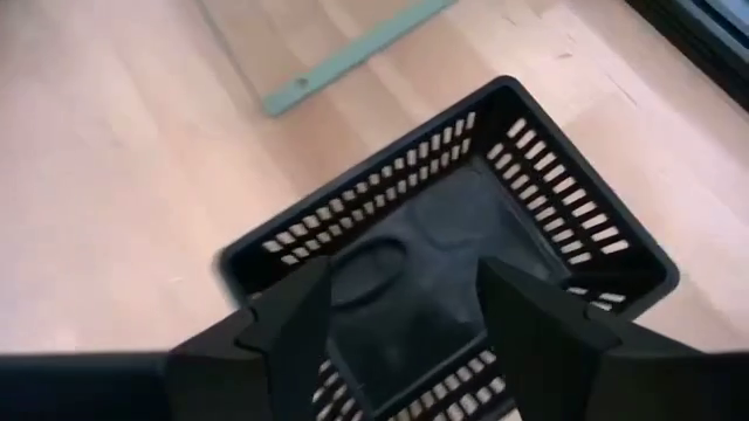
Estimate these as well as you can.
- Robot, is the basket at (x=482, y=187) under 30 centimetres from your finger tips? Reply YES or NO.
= YES
